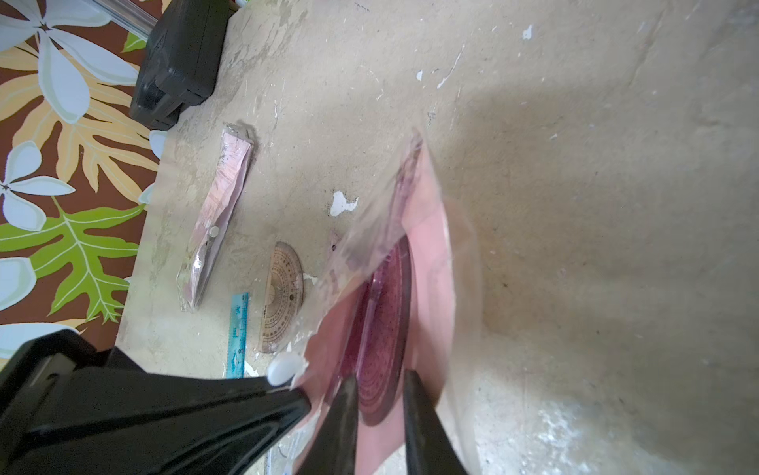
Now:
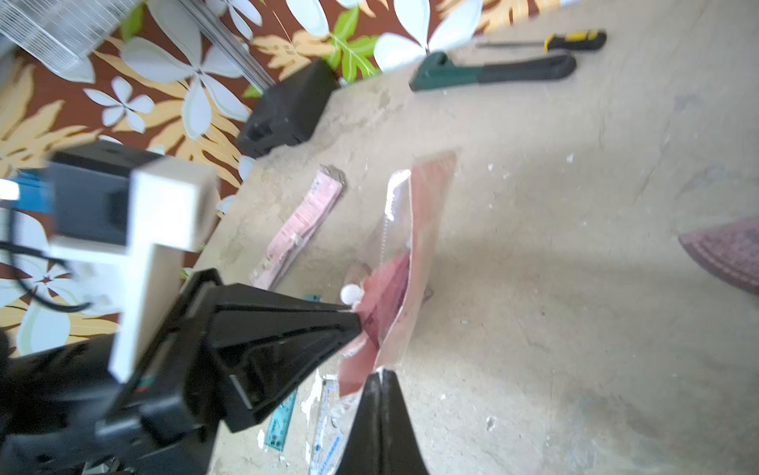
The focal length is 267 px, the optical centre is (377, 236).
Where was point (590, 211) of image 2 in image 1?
[562, 114]
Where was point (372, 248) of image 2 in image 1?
[294, 224]
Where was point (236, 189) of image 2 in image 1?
[155, 174]
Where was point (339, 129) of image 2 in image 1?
[242, 68]
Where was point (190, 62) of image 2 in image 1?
[26, 16]
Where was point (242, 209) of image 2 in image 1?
[163, 198]
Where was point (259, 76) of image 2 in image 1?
[137, 18]
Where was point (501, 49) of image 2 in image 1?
out of view
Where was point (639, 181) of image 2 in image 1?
[637, 43]
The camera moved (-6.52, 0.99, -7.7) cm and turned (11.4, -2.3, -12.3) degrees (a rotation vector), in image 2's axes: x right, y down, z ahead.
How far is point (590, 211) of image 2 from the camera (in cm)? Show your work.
Match in image 1: (562, 114)
Lens distortion: small, but non-square pixels can throw off triangulation
Depth ≈ 22.0 cm
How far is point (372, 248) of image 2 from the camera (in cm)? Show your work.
Match in image 1: (294, 224)
Lens distortion: small
With the camera's turn undone = (294, 224) rotated by (-11.4, 2.3, 12.3) degrees = (304, 261)
Disparity in x = 304 - 372 = -68 px
Pixels from centre = 304 - 377 = -73 px
Depth = (focal length · move right - pixels from centre · move ahead) / disparity = (267 · (-6.52) - (-73) · (-7.7)) / (-68) = (-1740.84 - 562.1) / (-68) = -2302.94 / (-68) = 33.9 cm
